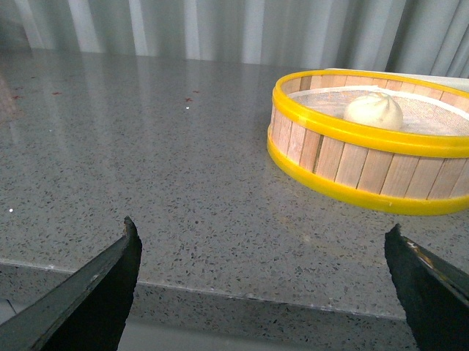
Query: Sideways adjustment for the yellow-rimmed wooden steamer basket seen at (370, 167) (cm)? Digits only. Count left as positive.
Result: -9.5
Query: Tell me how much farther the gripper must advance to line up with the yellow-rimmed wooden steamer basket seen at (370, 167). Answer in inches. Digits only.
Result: 4.7
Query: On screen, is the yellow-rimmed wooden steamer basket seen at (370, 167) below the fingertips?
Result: no
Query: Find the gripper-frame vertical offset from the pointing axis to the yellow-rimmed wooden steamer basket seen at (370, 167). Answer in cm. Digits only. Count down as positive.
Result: 3.4
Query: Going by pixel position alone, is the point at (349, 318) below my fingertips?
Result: yes
